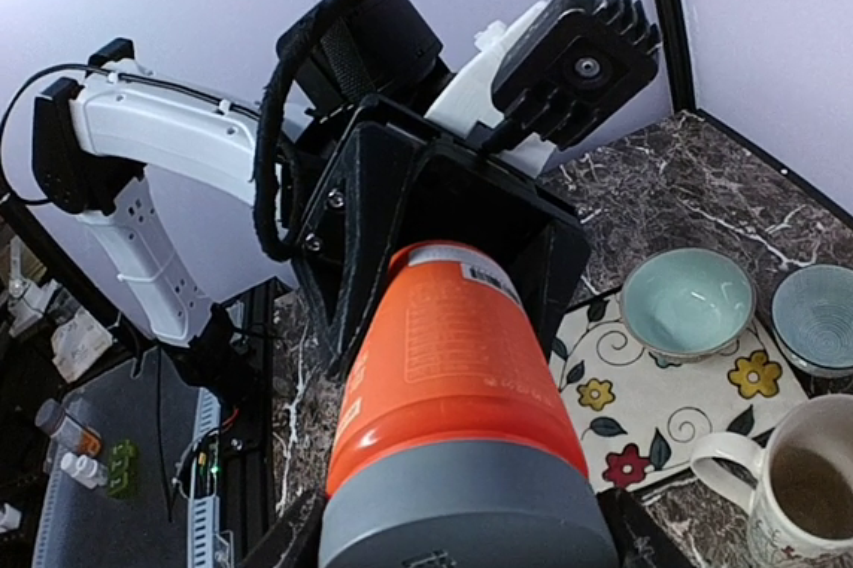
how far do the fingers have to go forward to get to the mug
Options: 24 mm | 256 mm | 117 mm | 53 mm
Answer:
117 mm
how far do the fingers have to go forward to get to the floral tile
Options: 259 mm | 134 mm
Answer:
259 mm
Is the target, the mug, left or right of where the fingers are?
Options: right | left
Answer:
right
